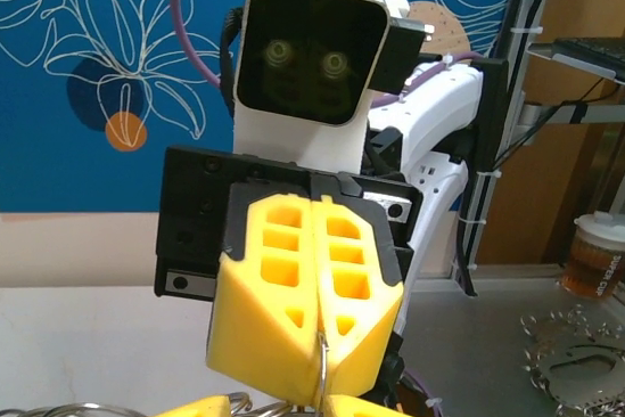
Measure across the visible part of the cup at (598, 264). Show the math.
Real size ~ 14.1 cm
Edge pixels: (590, 298), (610, 215)
Apparent size = sqrt((610 - 590)**2 + (298 - 215)**2) = 85 px
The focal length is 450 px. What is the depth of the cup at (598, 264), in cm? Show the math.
Depth = focal length * real size / apparent size = 450 * 14.1 / 85 = 74.6 cm
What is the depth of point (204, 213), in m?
0.165
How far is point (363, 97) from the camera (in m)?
0.146
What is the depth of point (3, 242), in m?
0.755
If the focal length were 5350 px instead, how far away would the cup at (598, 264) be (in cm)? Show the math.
Depth = focal length * real size / apparent size = 5350 * 14.1 / 85 = 887.5 cm
